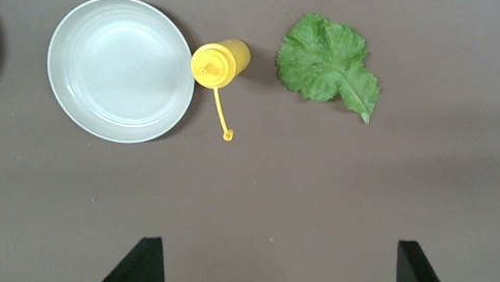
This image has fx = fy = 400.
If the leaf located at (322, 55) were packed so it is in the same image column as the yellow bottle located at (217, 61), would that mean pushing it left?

yes

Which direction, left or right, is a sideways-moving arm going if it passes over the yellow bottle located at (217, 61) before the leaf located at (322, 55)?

right

